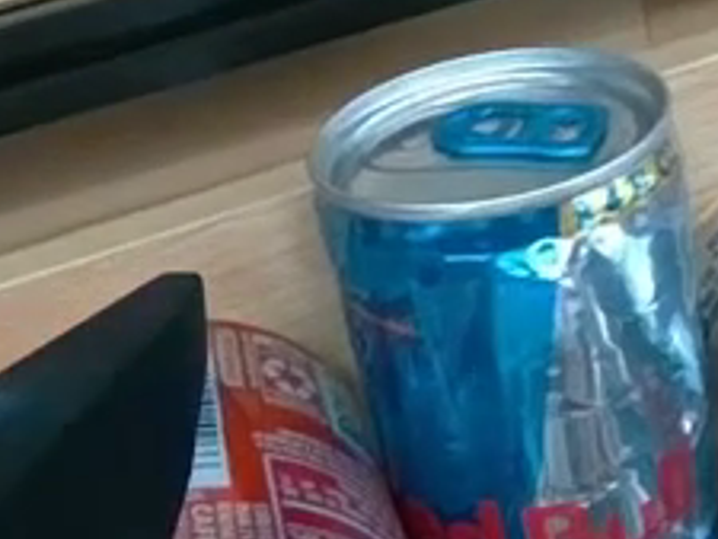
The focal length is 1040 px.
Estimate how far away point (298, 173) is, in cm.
17.9
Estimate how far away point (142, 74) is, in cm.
18.4
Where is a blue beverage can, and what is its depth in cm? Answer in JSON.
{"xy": [502, 196], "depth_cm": 13.0}
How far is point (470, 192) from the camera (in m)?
0.133
